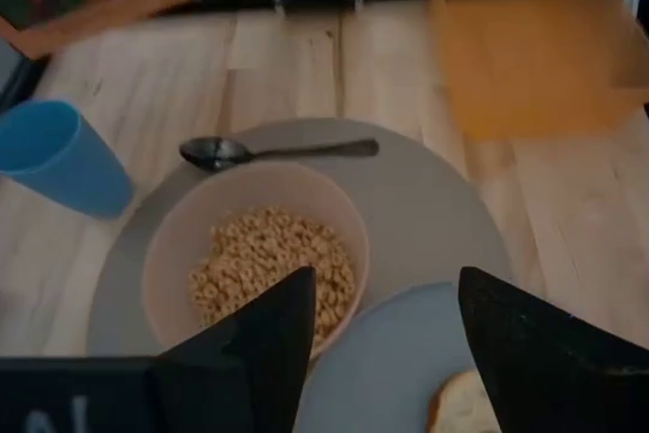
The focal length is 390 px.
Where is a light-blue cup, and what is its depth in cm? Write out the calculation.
Pixel: (45, 148)
Edges: (44, 195), (82, 118)
Size in pixels = sqrt((82 - 44)**2 + (195 - 118)**2) = 86 px
Real size ~ 7.6 cm
Distance from the camera = focal length * real size / size in pixels = 390 * 7.6 / 86 = 34.5 cm
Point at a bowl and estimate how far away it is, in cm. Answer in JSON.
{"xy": [257, 184], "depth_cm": 34.3}
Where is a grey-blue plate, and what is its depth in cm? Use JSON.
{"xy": [399, 350], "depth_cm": 31.8}
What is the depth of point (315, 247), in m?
0.335
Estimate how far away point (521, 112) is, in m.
0.373
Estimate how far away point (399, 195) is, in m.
0.388
